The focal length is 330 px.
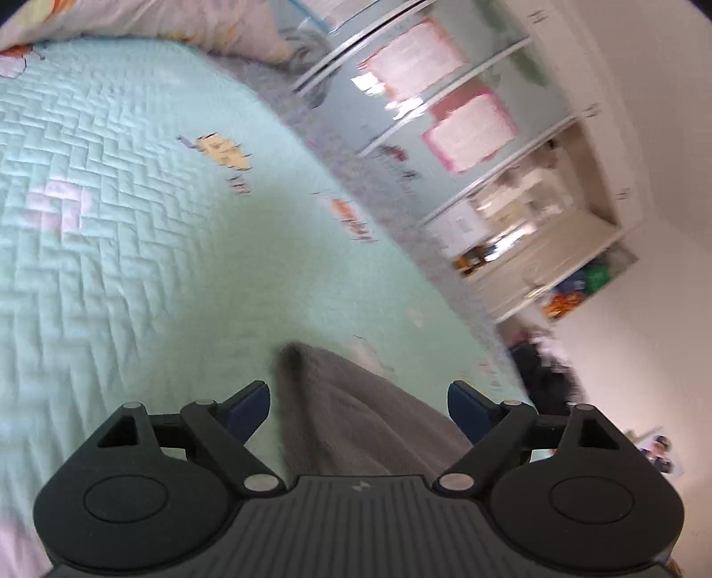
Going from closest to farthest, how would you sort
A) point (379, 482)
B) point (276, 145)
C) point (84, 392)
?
point (379, 482)
point (84, 392)
point (276, 145)

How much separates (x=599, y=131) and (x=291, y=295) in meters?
2.969

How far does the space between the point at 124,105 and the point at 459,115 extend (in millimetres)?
2308

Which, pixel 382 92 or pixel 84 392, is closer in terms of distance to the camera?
pixel 84 392

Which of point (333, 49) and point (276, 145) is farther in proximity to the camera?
point (333, 49)

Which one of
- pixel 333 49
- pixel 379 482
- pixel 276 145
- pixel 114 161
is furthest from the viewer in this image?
pixel 333 49

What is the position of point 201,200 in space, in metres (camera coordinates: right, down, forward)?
(-0.128, -0.085, 0.237)

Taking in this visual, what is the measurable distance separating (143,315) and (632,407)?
2.555 m

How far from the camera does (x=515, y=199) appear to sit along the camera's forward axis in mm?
2949

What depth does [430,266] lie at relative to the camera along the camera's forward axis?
91.5 centimetres

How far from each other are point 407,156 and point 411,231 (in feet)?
4.650

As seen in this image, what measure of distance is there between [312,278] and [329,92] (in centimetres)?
208.9

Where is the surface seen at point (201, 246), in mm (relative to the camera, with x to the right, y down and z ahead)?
(-109, -41, 210)

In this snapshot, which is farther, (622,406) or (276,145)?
(622,406)

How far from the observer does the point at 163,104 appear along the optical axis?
0.256 metres

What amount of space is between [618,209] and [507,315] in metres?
1.558

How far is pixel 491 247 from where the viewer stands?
325.3 cm

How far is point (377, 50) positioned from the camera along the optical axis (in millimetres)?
1695

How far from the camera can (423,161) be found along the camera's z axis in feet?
7.221

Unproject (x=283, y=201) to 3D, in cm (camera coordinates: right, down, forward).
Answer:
(-8.9, -12.1, 36.7)

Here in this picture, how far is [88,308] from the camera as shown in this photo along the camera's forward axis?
11.6cm

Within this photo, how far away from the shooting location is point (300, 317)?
26.1cm

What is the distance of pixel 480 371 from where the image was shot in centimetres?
68.5
